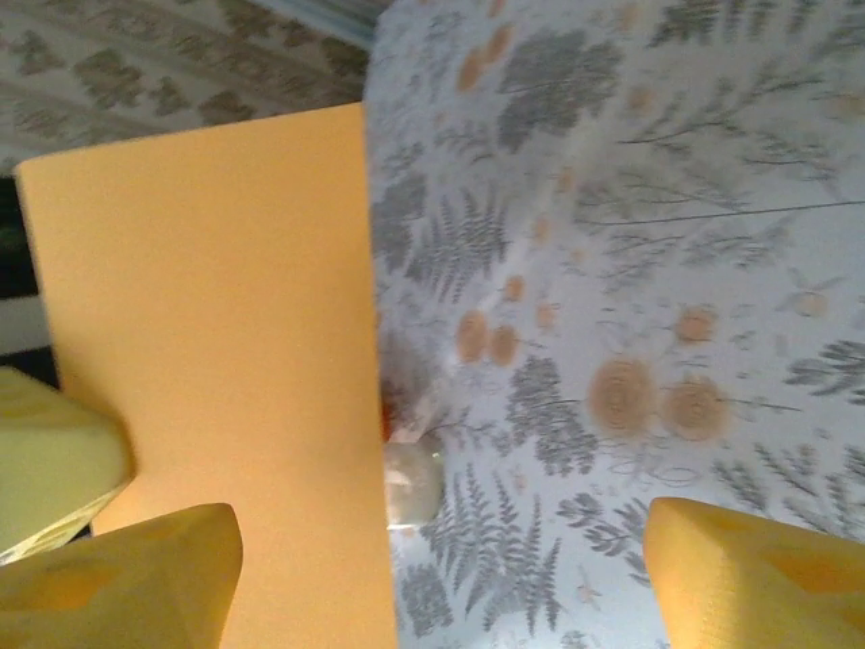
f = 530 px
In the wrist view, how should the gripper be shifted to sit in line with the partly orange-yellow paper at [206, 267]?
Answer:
It needs 56 millimetres to the left and 31 millimetres up.
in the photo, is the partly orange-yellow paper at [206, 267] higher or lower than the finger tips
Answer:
The partly orange-yellow paper at [206, 267] is higher in the photo.
